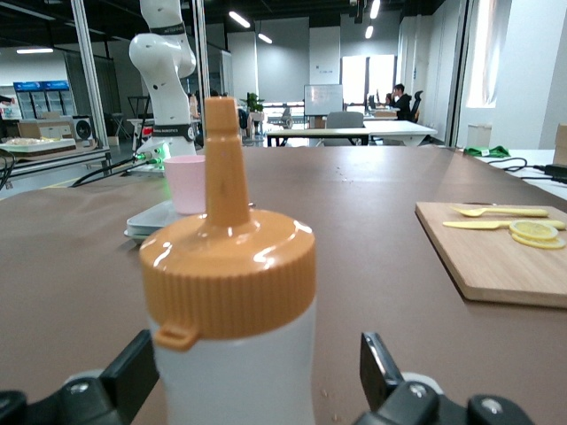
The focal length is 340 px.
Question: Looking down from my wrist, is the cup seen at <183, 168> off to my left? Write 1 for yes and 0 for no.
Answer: 1

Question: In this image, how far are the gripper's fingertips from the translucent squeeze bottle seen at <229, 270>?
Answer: around 0.094 meters

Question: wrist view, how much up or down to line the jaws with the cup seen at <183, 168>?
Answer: up 0.086 meters

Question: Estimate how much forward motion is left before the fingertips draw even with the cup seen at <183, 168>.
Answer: around 0.344 meters

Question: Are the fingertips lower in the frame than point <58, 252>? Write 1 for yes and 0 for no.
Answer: 1

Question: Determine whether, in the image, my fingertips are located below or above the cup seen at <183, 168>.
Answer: below

